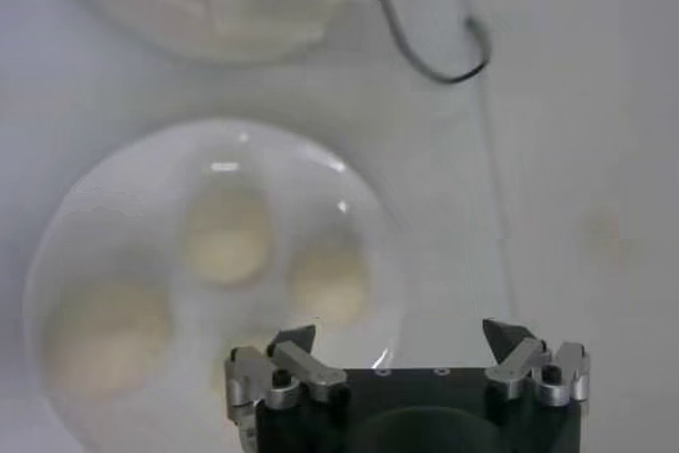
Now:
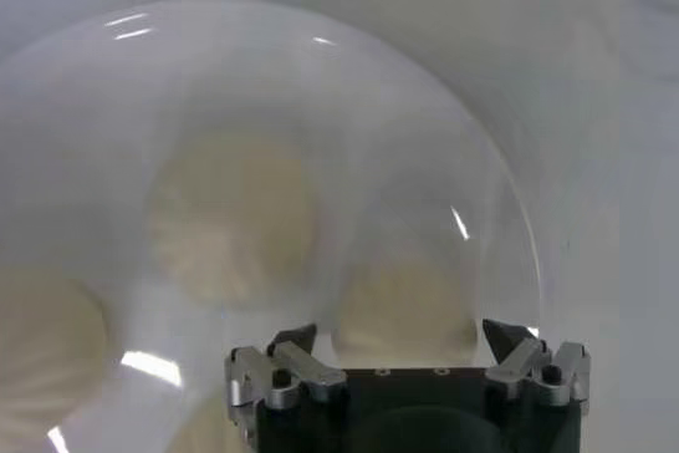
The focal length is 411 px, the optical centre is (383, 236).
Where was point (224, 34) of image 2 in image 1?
[206, 135]
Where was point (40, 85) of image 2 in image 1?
[111, 177]
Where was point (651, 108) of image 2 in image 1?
[439, 139]
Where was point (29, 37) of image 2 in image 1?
[85, 150]
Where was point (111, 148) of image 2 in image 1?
[150, 206]
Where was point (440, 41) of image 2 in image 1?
[319, 119]
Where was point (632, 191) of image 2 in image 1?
[439, 185]
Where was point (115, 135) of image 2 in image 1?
[151, 198]
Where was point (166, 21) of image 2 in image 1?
[175, 133]
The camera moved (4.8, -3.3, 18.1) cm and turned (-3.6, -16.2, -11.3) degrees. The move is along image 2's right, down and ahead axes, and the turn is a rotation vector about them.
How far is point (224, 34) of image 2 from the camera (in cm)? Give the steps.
Same point in image 1: (206, 135)
Lens distortion: small
Without the rotation = (206, 135) rotated by (3.6, 16.2, 11.3) degrees = (353, 95)
Disparity in x = 353 - 224 = 129 px
Pixels from centre = 353 - 383 = -30 px
Depth = (focal length · move right - pixels from centre · move ahead) / disparity = (411 · 4.8 - (-30) · 18.1) / 129 = (1972.8 - (-543)) / 129 = 2515.8 / 129 = 19.5 cm
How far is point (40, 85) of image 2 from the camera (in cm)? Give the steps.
Same point in image 1: (111, 177)
Lens distortion: small
Without the rotation = (111, 177) rotated by (3.6, 16.2, 11.3) degrees = (269, 123)
Disparity in x = 269 - 40 = 229 px
Pixels from centre = 269 - 383 = -114 px
Depth = (focal length · move right - pixels from centre · move ahead) / disparity = (411 · 4.8 - (-114) · 18.1) / 229 = (1972.8 - (-2063.4)) / 229 = 4036.2 / 229 = 17.6 cm
